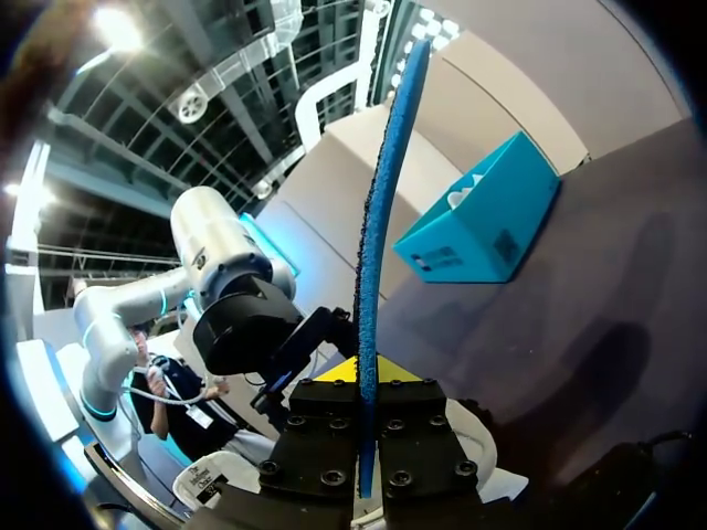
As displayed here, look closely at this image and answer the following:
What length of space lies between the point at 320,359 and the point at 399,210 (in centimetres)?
149.2

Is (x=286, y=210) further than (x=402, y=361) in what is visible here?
Yes

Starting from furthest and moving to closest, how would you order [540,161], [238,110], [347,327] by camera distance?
[238,110], [540,161], [347,327]

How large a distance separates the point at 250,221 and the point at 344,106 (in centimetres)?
543.1

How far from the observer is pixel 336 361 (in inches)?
29.34

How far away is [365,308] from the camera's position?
3.24 inches

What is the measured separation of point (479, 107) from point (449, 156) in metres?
0.577

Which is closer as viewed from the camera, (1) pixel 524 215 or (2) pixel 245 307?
(2) pixel 245 307

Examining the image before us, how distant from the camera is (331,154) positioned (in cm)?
163.2

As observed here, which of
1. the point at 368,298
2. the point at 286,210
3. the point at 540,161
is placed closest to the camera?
the point at 368,298

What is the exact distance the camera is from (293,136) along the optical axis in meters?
5.161

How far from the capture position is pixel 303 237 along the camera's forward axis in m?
1.909

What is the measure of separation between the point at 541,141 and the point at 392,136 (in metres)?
2.429

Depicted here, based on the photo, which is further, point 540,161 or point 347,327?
point 540,161

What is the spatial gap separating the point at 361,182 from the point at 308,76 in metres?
4.068

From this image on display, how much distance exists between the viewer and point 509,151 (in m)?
0.326

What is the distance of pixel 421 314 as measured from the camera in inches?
19.94

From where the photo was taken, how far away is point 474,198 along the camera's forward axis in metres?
0.307

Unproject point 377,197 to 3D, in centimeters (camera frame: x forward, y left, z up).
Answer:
(7.4, -0.3, 2.5)

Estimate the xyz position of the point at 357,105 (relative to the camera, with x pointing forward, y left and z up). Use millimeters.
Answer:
(4945, 303, 4344)

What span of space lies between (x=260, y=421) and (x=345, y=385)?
270.0cm

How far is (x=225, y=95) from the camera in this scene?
270.3 cm

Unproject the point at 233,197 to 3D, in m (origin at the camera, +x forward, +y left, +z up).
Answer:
(5.551, 3.834, 2.118)
